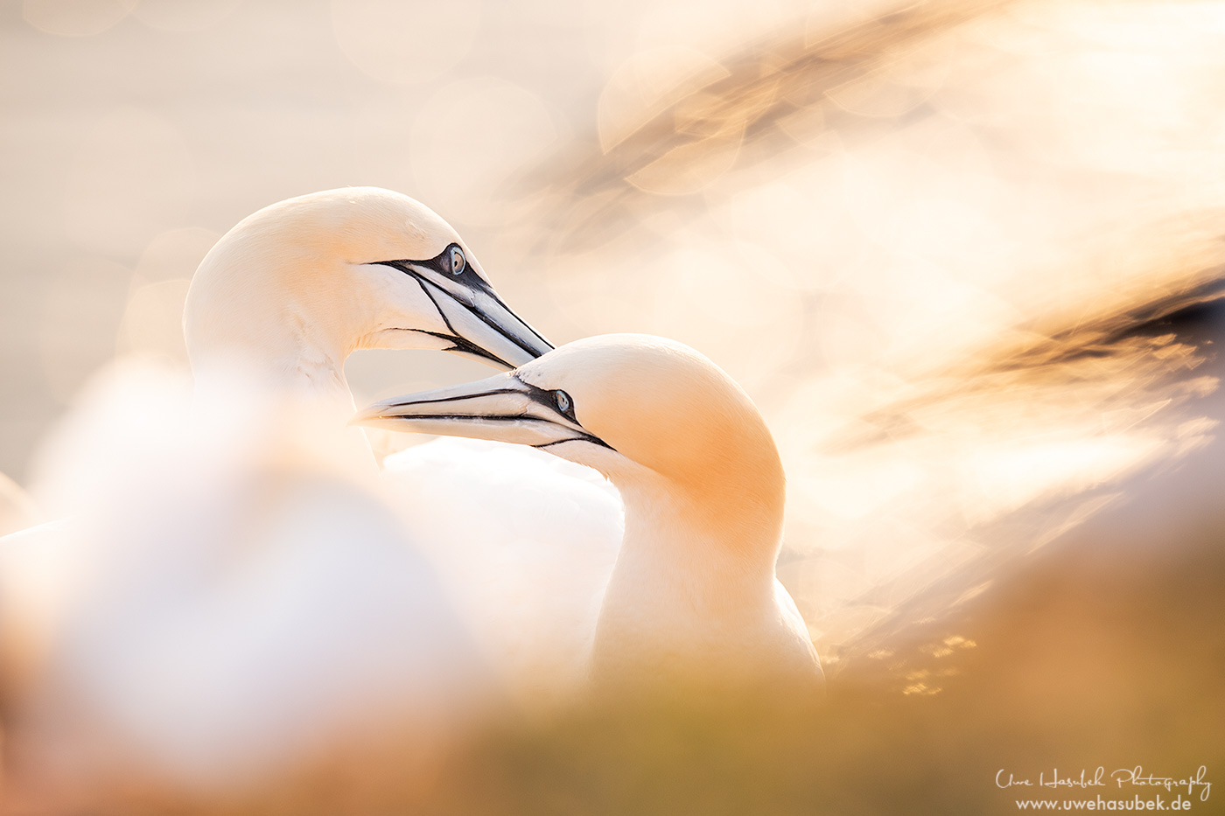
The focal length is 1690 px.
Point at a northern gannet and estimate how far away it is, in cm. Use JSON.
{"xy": [667, 500], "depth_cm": 85.2}
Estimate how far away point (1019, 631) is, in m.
0.43
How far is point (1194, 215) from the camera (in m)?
0.45
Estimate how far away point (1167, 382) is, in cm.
43.9
